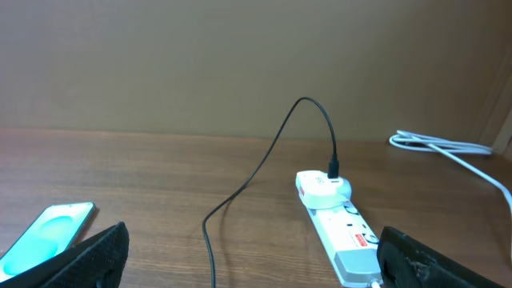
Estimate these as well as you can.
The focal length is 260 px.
The TCP must translate sideways to align with the strip seen at [345, 226], by 0.117 m to the right.
The fingertips would draw even with the strip seen at [345, 226] after a forward move of 0.189 m.
